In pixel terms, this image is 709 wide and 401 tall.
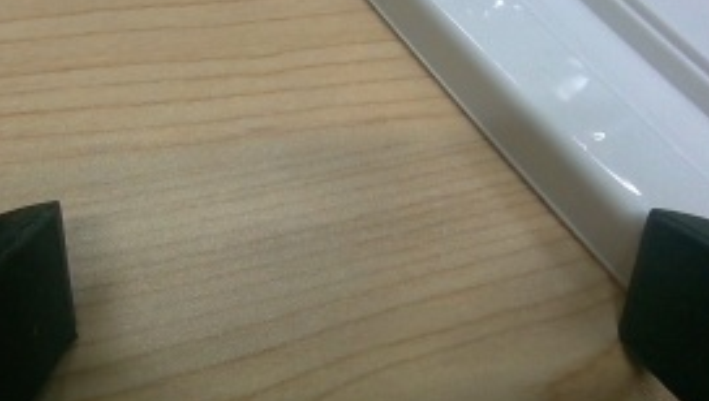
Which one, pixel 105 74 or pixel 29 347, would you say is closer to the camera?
pixel 29 347

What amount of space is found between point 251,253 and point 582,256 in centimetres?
6.2

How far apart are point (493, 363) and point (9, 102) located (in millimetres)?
108

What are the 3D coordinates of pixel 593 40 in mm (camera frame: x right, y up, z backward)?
(51, 35, -129)

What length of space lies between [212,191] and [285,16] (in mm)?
46

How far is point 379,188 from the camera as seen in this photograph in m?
0.113

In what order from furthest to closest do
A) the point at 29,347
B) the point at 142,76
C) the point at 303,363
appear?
the point at 142,76
the point at 303,363
the point at 29,347

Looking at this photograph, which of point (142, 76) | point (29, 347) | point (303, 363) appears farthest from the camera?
point (142, 76)

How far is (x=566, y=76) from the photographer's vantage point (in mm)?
118

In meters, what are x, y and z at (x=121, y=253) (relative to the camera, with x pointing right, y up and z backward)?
(-0.043, -0.010, -0.101)

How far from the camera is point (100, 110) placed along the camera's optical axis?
11.3cm

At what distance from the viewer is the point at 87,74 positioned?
0.381 ft

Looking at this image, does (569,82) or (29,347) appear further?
(569,82)

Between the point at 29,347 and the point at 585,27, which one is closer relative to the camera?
the point at 29,347

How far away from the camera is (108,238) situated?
102 mm

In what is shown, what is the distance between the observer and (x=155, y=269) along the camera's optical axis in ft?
0.329

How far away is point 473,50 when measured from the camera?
0.119 m

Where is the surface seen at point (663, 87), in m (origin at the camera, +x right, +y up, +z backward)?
(0.064, 0.024, -0.125)

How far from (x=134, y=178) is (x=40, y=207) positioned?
3.2cm

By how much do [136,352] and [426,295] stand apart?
0.171 feet

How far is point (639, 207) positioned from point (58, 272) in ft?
0.317

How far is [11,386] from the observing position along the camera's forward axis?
0.218ft

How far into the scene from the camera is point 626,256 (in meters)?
0.107
